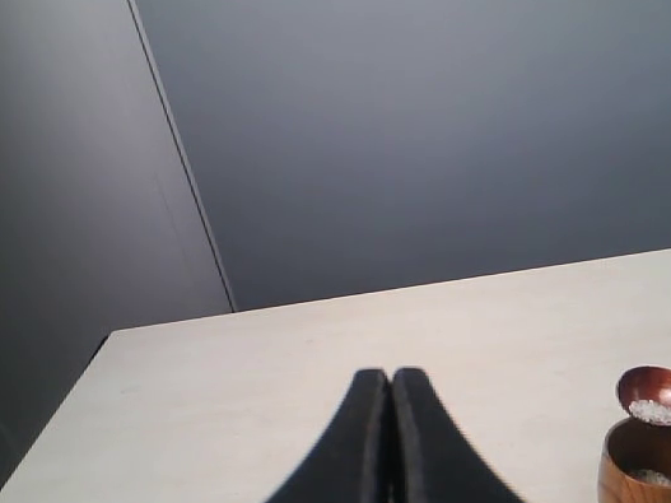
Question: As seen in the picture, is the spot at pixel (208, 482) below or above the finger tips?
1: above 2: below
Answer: 2

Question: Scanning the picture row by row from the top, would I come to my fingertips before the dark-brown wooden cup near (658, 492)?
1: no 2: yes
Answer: 2

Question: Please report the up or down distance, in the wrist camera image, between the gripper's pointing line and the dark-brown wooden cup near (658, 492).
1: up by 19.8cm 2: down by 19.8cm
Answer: 2

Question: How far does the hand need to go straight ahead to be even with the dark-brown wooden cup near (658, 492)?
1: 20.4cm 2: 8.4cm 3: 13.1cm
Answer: 1

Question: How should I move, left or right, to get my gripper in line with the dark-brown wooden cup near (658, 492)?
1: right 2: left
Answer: 1

